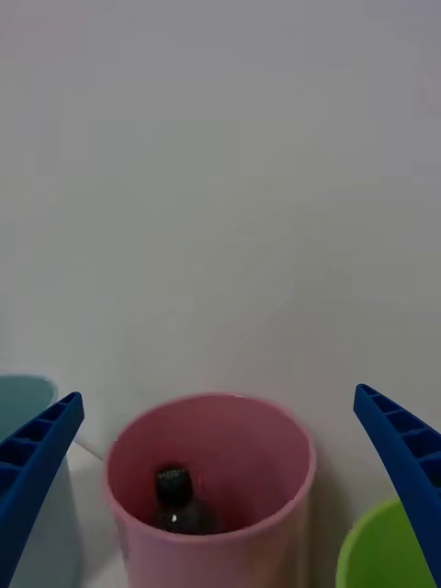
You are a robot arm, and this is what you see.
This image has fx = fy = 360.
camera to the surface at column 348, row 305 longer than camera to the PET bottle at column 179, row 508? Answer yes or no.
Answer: No.
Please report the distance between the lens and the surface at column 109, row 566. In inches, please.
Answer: 16.8
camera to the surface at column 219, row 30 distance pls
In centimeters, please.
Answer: 28.1
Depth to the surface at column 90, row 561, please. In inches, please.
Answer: 17.0
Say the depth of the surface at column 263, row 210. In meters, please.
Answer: 0.298
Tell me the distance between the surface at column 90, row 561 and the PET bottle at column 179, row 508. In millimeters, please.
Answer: 203
